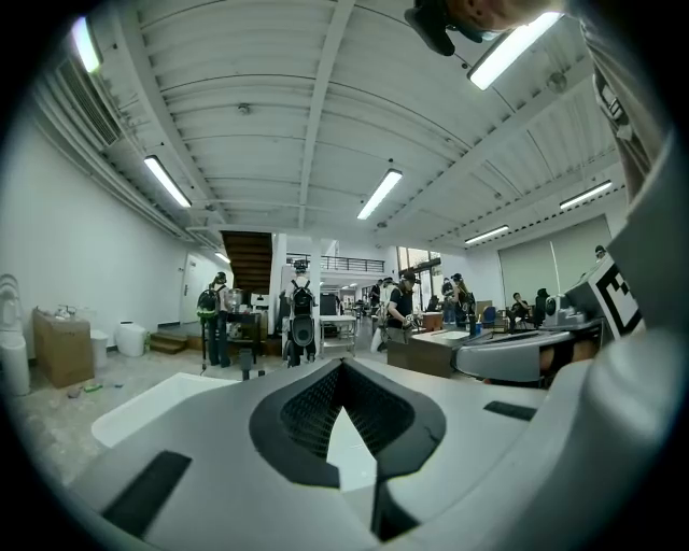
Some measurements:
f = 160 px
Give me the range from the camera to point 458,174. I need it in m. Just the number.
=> 1.659
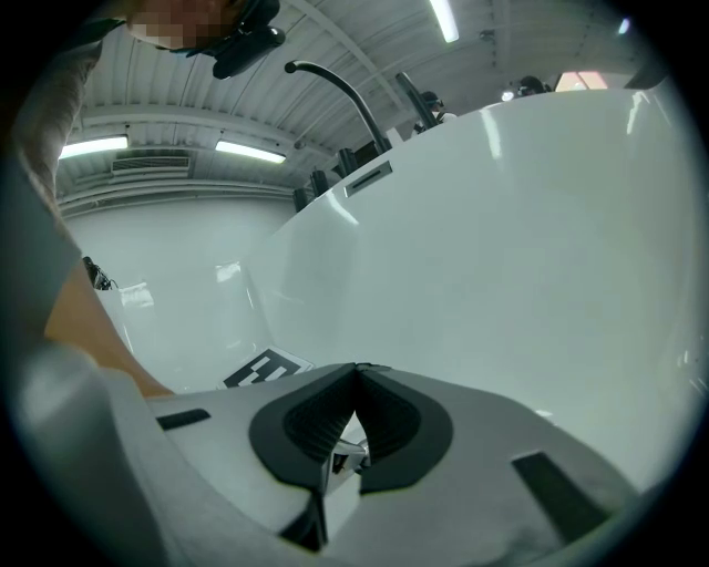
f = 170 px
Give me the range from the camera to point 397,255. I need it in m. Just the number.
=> 0.278
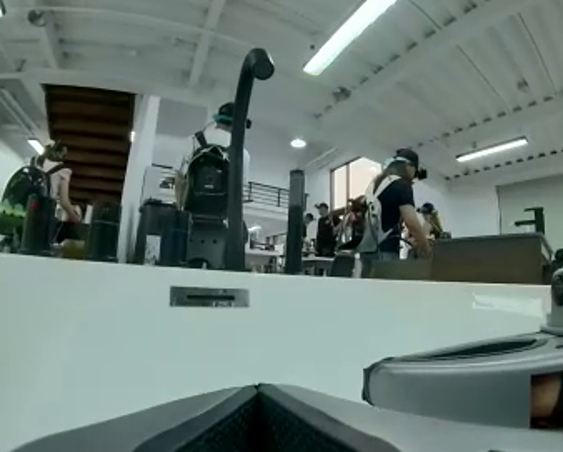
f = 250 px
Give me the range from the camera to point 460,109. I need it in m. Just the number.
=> 2.950
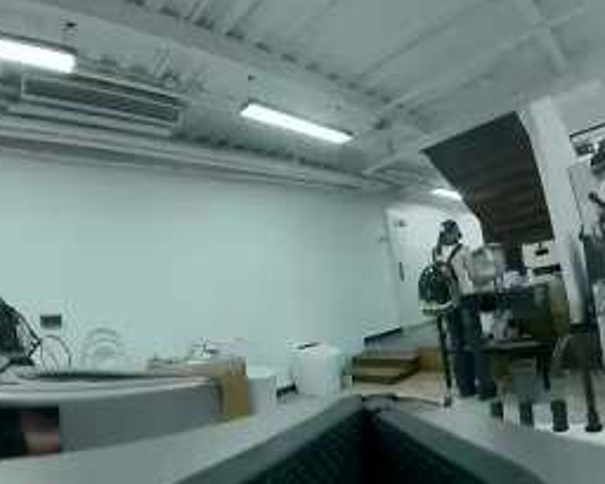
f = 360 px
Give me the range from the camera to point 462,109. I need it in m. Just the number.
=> 3.308
